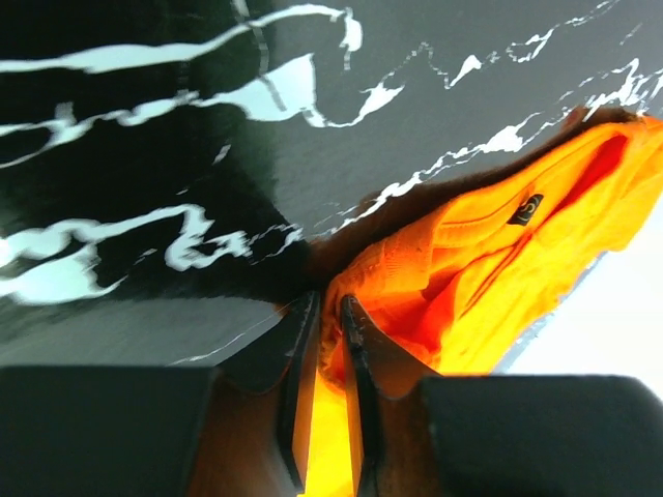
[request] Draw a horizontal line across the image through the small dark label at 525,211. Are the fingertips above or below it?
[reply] In the image, the fingertips are below the small dark label at 525,211.
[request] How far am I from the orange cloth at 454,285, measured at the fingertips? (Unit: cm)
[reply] That's about 8.3 cm.
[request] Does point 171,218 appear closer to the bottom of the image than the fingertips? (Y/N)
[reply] N.
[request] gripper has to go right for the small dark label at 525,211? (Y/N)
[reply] Y
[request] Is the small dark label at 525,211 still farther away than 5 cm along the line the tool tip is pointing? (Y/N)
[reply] Y
